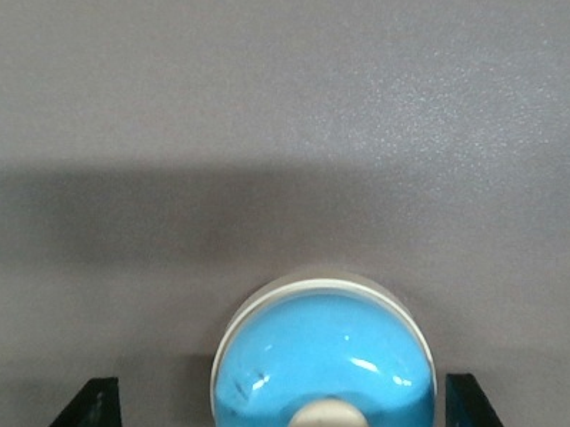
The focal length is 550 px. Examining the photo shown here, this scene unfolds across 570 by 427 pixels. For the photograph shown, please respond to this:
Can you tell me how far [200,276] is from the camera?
167mm

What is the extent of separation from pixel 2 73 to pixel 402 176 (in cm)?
12.1

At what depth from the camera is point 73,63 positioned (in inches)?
6.41

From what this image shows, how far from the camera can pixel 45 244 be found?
0.549 ft

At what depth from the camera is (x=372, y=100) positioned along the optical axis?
0.160 m

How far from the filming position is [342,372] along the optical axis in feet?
0.437

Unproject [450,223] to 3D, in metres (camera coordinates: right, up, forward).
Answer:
(0.049, -0.003, 0.162)

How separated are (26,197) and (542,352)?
0.527ft

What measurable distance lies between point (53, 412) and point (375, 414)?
9.9cm

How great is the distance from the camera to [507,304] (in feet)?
0.537

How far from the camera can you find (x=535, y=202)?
0.527 ft

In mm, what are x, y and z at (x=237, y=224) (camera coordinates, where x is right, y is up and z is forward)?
(-14, -3, 165)

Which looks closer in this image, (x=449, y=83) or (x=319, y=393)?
(x=319, y=393)

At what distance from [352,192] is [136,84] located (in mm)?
71

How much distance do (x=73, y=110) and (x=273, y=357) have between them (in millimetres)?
92

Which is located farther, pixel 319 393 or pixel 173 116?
pixel 173 116

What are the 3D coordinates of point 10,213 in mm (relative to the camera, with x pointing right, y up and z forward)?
(-80, 0, 167)

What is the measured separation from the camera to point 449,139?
0.526 ft

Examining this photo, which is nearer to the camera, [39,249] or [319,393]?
[319,393]

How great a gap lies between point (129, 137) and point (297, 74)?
53 millimetres

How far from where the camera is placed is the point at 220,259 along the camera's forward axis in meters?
0.166
